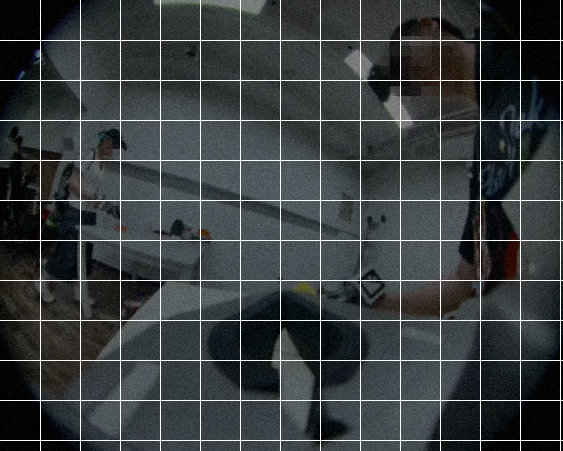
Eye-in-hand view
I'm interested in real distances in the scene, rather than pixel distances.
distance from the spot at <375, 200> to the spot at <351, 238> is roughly 1.08m
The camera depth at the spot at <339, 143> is 2.31m.
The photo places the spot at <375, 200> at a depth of 2.72m.
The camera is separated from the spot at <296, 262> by 2.21m.
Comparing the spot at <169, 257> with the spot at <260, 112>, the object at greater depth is the spot at <260, 112>.
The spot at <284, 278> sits 2.12m from the camera.
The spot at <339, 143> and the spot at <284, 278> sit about 2.79m from each other.
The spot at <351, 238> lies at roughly 2.77m from the camera.
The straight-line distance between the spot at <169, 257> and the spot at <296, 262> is 1.85m.
